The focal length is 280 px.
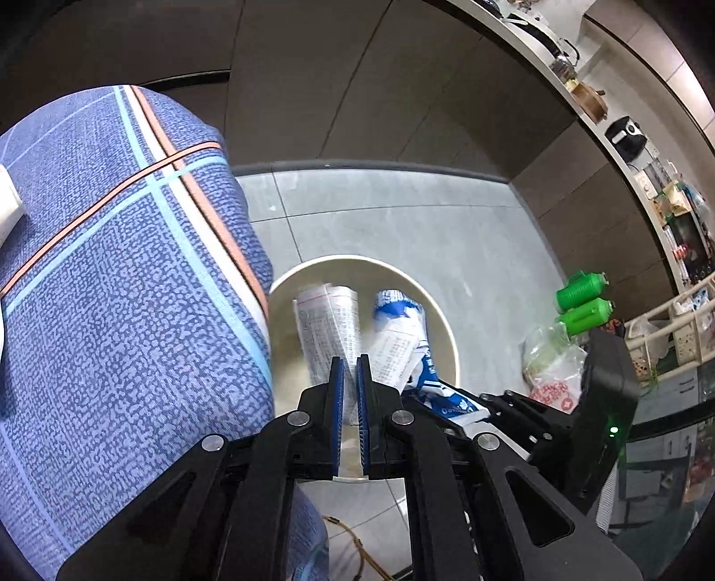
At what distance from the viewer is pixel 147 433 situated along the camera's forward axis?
0.230 feet

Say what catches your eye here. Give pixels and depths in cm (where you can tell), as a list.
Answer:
- round cream bin (437, 315): 25.6 cm
- blue patterned cloth (111, 267)
- wrapper (402, 322)
- folded white printed leaflet (328, 317): 13.2 cm

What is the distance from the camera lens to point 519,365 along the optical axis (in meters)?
0.935

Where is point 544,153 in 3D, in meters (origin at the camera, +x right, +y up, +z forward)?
(1.172, 0.890, 1.177)

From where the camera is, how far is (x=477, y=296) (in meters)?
0.976

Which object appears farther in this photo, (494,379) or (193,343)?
(494,379)

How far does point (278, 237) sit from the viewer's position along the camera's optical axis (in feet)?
2.527

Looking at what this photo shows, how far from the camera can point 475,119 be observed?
857 millimetres

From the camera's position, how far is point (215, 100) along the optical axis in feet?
1.610

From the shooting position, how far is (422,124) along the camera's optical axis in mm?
836

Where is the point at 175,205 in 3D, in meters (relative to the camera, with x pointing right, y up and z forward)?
(-0.082, 0.045, 0.105)

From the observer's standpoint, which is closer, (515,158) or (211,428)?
(211,428)

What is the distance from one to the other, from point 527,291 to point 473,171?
684 mm

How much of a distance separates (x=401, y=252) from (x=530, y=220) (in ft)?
3.801

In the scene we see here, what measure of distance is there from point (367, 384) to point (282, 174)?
3.051 ft

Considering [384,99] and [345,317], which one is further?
[384,99]

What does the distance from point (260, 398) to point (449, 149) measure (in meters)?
1.250

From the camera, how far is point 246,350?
0.097 meters
